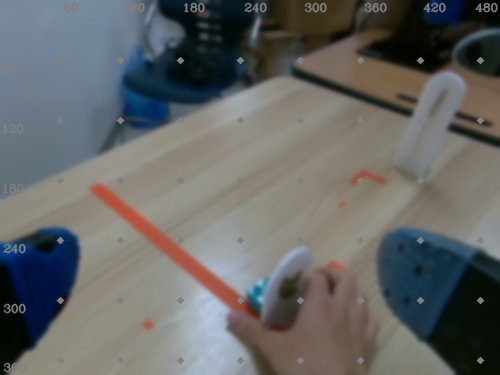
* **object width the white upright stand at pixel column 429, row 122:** 1.9 inches
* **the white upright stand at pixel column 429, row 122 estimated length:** 5.8 inches
